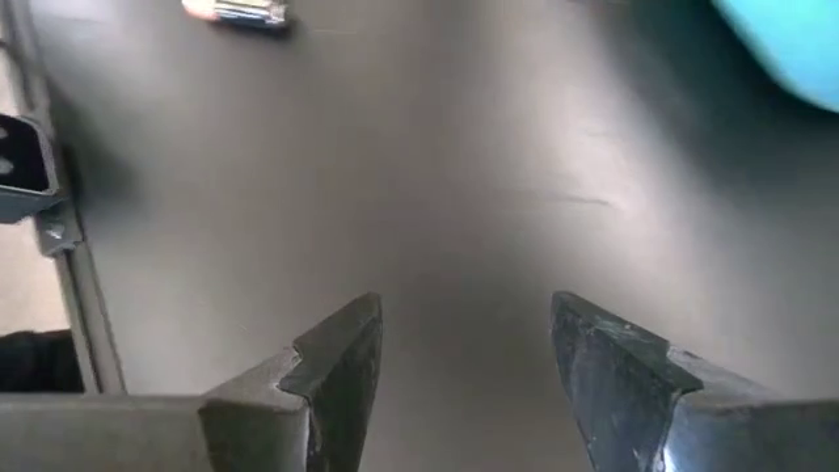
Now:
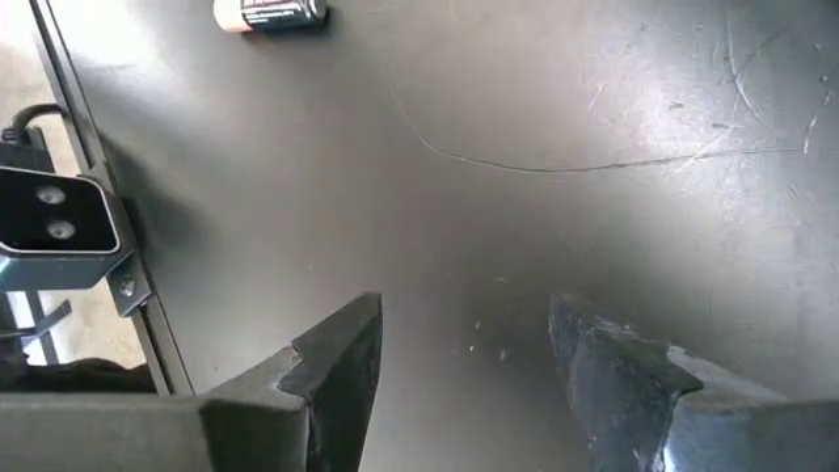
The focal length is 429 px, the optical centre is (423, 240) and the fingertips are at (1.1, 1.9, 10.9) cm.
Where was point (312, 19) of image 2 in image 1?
[277, 25]
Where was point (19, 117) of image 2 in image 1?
out of view
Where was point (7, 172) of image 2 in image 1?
out of view
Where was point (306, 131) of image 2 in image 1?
[255, 119]
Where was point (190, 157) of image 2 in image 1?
[139, 120]
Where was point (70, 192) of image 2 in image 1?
[10, 130]
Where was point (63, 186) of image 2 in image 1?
[4, 124]
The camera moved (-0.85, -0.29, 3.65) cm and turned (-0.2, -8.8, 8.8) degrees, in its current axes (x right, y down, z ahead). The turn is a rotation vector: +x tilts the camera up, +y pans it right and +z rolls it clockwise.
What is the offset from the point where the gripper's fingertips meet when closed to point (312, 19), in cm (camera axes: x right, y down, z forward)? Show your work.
Same point in image 1: (277, 25)
Lens distortion: small
With the camera's turn undone = (277, 25) rotated by (0.2, 8.8, -8.8) degrees = (318, 52)
Disparity in y = 52 − 19 = 33 px
Pixels from centre = 52 − 240 = -188 px
Depth = (focal length × move down − pixels from centre × move ahead) ÷ disparity = (429 × (-0.29) − (-188) × 3.65) ÷ 33 = (-124.41 − (-686.2)) ÷ 33 = 561.79 ÷ 33 = 17.0 cm
Right of the camera = (x − centre x) × depth ÷ focal length = (312 − 423) × 17.0 ÷ 429 = -4.4 cm
Down from the camera = (y − centre y) × depth ÷ focal length = (19 − 240) × 17.0 ÷ 429 = -8.8 cm
Offset = (right, down, depth) − fingertips = (-4.4, -8.8, 17.0) − (1.1, 1.9, 10.9) = (-5.5, -10.7, 6.1) cm
Would closing now pinch that exact spot? no
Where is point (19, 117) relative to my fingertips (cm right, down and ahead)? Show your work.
Same point in image 1: out of view, so can't triangulate
Depth by eye ≈ 21.0 cm
Right of the camera ≈ -20.1 cm
Down from the camera ≈ -6.1 cm
Offset = (right, down, depth) − fingertips = (-20.1, -6.1, 21.0) − (1.1, 1.9, 10.9) = (-21.2, -8.0, 10.1) cm
Would closing now pinch that exact spot? no
